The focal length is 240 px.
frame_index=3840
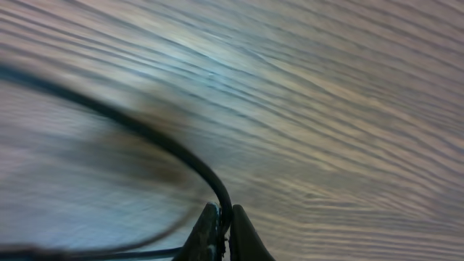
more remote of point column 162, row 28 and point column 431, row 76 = point column 431, row 76
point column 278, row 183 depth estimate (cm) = 15
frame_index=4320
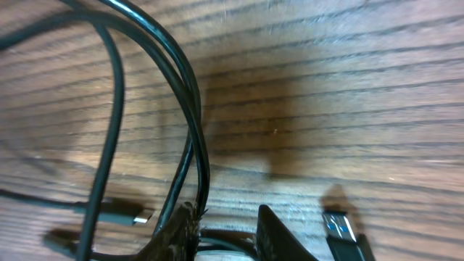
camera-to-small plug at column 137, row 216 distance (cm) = 13
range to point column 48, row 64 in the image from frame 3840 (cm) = 11
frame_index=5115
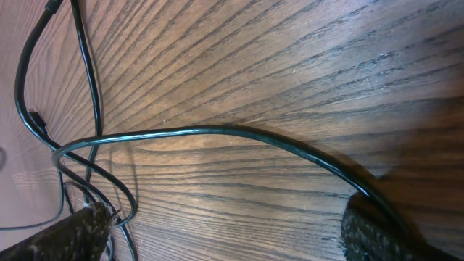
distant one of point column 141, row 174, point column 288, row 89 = point column 141, row 174
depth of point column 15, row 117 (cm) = 43
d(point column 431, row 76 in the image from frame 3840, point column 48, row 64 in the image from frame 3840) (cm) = 25
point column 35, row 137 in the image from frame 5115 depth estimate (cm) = 38
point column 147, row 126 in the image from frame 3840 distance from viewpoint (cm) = 13
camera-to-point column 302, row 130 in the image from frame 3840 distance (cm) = 15
